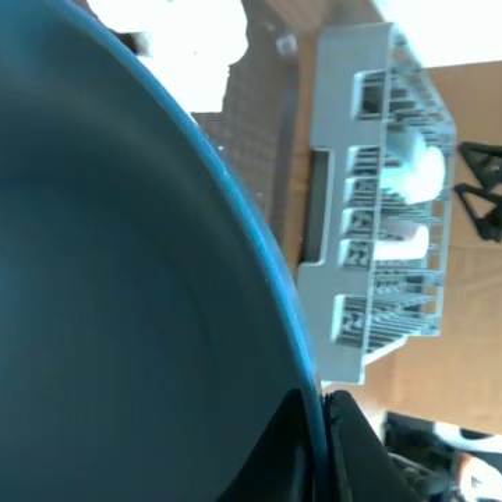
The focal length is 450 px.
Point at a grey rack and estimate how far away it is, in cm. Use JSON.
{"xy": [373, 74], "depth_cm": 57.1}
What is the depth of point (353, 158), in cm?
57.6
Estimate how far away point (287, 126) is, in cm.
54.2
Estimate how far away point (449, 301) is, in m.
1.054
